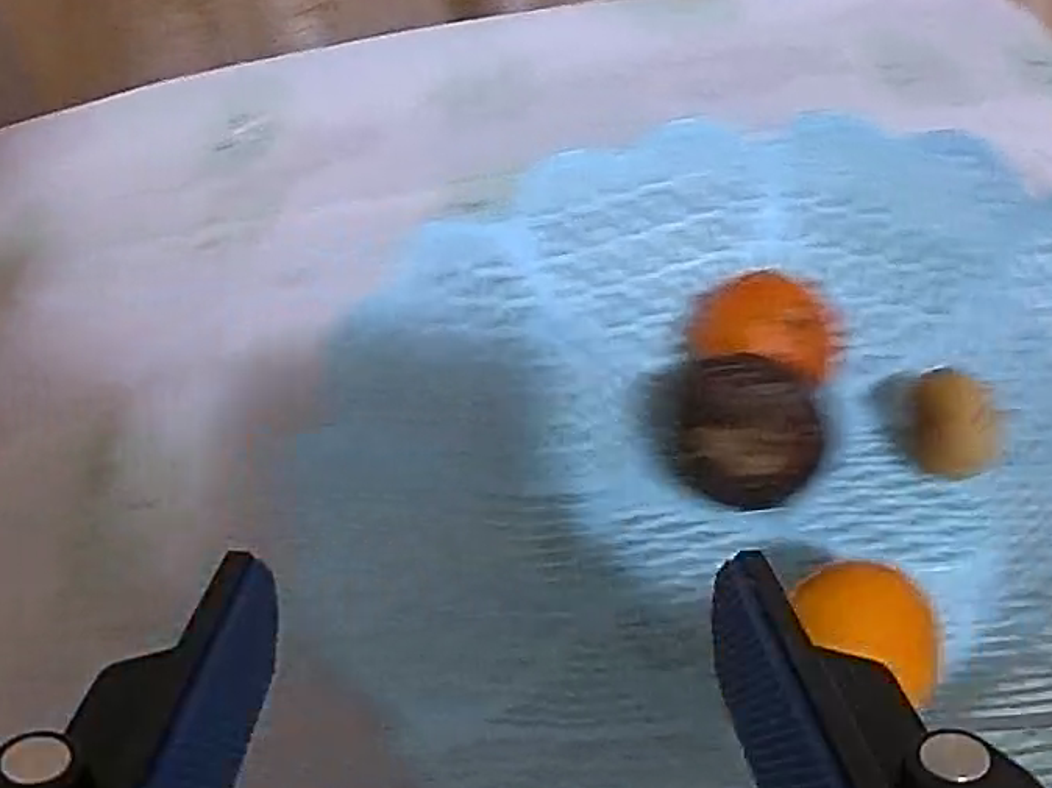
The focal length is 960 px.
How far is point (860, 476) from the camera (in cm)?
22.8
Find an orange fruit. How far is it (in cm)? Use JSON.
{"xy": [770, 314], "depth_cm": 23.3}
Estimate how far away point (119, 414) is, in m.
0.306
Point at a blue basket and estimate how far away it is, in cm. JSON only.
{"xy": [509, 567], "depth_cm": 22.1}
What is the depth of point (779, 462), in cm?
21.0
